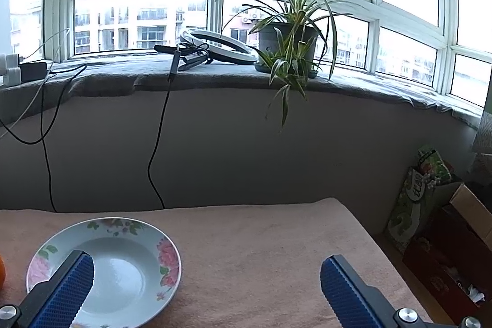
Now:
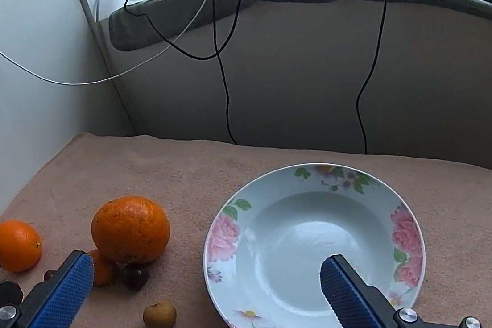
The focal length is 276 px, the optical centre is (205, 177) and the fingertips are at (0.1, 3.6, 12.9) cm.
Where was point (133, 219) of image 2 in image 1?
out of view
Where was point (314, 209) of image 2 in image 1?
[104, 249]
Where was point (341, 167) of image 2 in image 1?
[120, 219]
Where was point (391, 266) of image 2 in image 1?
[159, 277]
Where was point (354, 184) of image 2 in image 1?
[130, 229]
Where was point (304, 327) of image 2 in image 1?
[99, 321]
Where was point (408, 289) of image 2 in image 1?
[169, 289]
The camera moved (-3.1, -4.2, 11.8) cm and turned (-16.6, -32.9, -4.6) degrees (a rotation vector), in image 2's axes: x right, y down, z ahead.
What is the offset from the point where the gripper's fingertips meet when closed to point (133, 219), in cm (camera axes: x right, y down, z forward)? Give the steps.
Match in image 1: out of view, so can't triangulate
Depth by eye ≈ 21.9 cm
Right of the camera ≈ -5.9 cm
Down from the camera ≈ 3.5 cm
Offset = (right, down, depth) - fingertips = (-5.9, 3.5, 21.9) - (0.1, 3.6, 12.9) = (-6.0, -0.1, 9.0) cm
Would closing now pinch that exact spot? no
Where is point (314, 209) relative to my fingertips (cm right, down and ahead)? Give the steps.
Match in image 1: (104, 249)
Lens distortion: too large to triangulate
Depth by eye ≈ 24.2 cm
Right of the camera ≈ 10.2 cm
Down from the camera ≈ 3.0 cm
Offset = (right, down, depth) - fingertips = (10.2, 3.0, 24.2) - (0.1, 3.6, 12.9) = (10.1, -0.6, 11.3) cm
Would closing now pinch that exact spot? no
